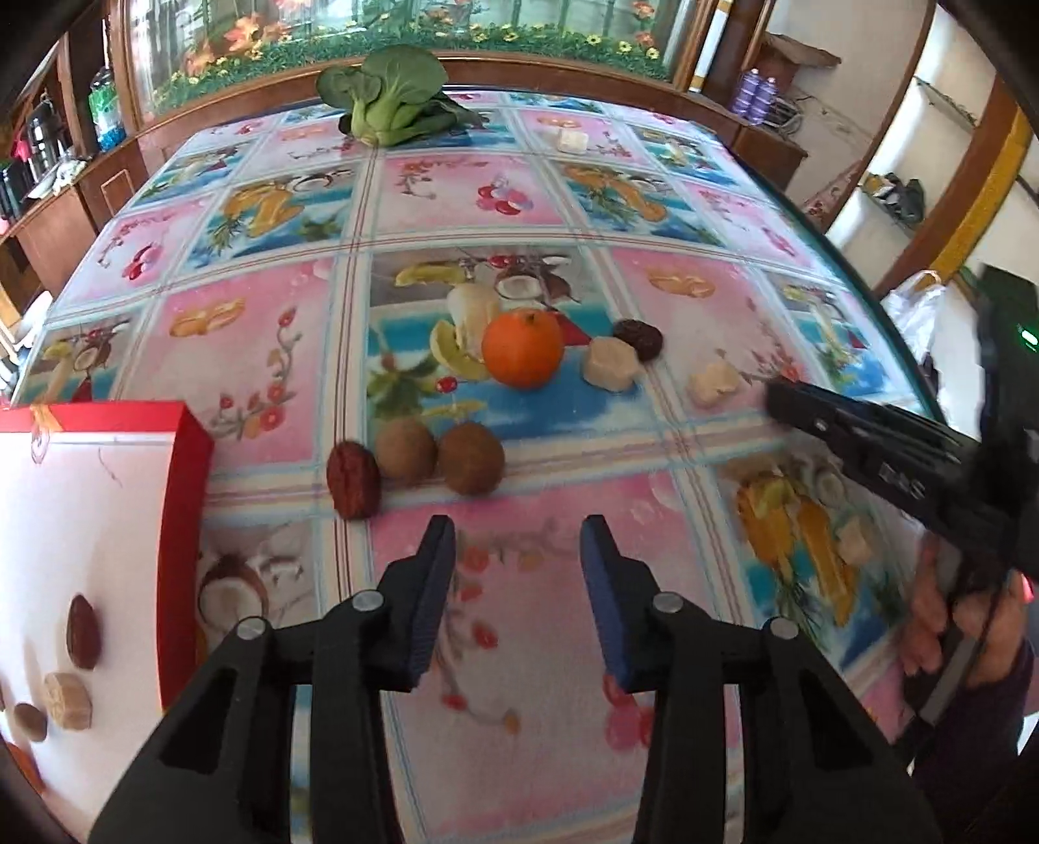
[request] Set the gripper width for the round brown fruit at (471, 452): how wide is it? A rough figure will do.
[reply] 2 centimetres
[request] checking depth order, the round brown fruit at (471, 452) or the green cabbage nearer the camera?
[reply] the round brown fruit
[request] What's the camera's distance to the pale knobbly fruit at (611, 364)? A rough figure will do.
[reply] 17 centimetres
